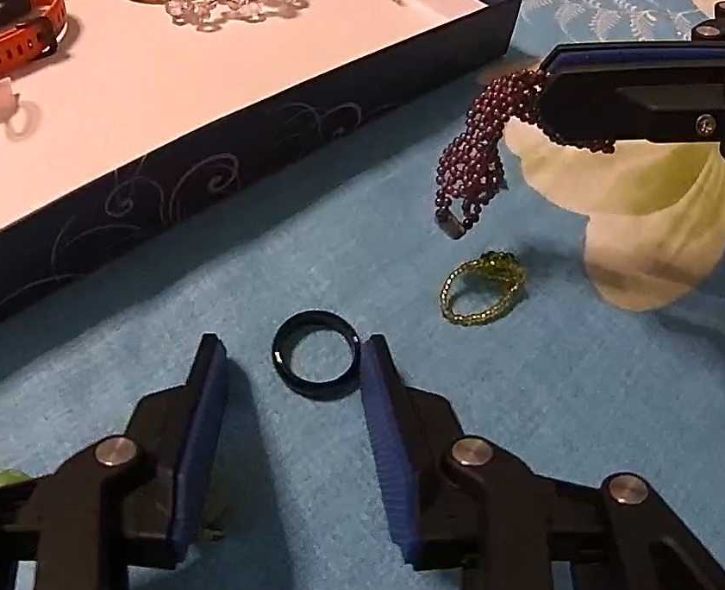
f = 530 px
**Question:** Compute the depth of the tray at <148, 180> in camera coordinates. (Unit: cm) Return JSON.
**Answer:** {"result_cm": 12.5}

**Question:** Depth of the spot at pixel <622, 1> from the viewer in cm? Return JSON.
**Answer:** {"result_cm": 28.2}

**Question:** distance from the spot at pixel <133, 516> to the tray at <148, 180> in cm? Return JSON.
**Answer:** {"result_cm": 8.6}

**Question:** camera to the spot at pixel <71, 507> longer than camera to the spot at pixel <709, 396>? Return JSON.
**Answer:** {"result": false}

